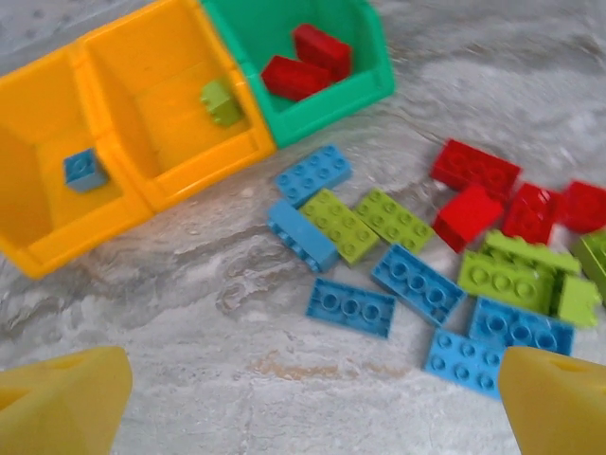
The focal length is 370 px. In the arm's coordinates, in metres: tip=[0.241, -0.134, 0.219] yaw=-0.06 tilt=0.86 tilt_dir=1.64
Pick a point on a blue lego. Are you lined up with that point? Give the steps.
Blue lego: pixel (325, 170)
Spot straight below the gripper: (354, 381)
Offset right in the picture: about -0.015 m
Offset up in the picture: about 0.169 m
Picture right, in the arm's axes = (cos(yaw), sin(yaw)) = (cos(-0.06), sin(-0.06)) = (0.998, -0.060)
Picture up, in the arm's axes = (-sin(yaw), cos(yaw)) = (0.060, 0.998)
Move = offset right * picture right + offset up * picture up = -0.015 * (0.998, -0.060) + 0.169 * (0.060, 0.998) = (-0.005, 0.170) m
Target = tip + move = (0.241, -0.134) + (-0.005, 0.170) = (0.236, 0.036) m
Length of the move = sqrt((-0.005)^2 + 0.170^2) = 0.170 m
Lined up (within 0.02 m)? 0.170 >= 0.02, so no
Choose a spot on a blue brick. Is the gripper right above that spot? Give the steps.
Blue brick: pixel (432, 296)
Spot straight below the gripper: (354, 381)
Offset right in the picture: about 0.063 m
Offset up in the picture: about 0.059 m
Picture right, in the arm's axes = (cos(yaw), sin(yaw)) = (cos(-0.06), sin(-0.06)) = (0.998, -0.060)
Picture up, in the arm's axes = (-sin(yaw), cos(yaw)) = (0.060, 0.998)
Move = offset right * picture right + offset up * picture up = 0.063 * (0.998, -0.060) + 0.059 * (0.060, 0.998) = (0.066, 0.055) m
Target = tip + move = (0.241, -0.134) + (0.066, 0.055) = (0.307, -0.079) m
Length of the move = sqrt(0.066^2 + 0.055^2) = 0.086 m
Lined up (within 0.02 m)? 0.086 >= 0.02, so no
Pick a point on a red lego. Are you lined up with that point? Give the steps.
Red lego: pixel (470, 212)
Spot straight below the gripper: (354, 381)
Offset right in the picture: about 0.095 m
Offset up in the picture: about 0.117 m
Picture right, in the arm's axes = (cos(yaw), sin(yaw)) = (cos(-0.06), sin(-0.06)) = (0.998, -0.060)
Picture up, in the arm's axes = (-sin(yaw), cos(yaw)) = (0.060, 0.998)
Move = offset right * picture right + offset up * picture up = 0.095 * (0.998, -0.060) + 0.117 * (0.060, 0.998) = (0.102, 0.111) m
Target = tip + move = (0.241, -0.134) + (0.102, 0.111) = (0.343, -0.023) m
Length of the move = sqrt(0.102^2 + 0.111^2) = 0.151 m
Lined up (within 0.02 m)? 0.151 >= 0.02, so no
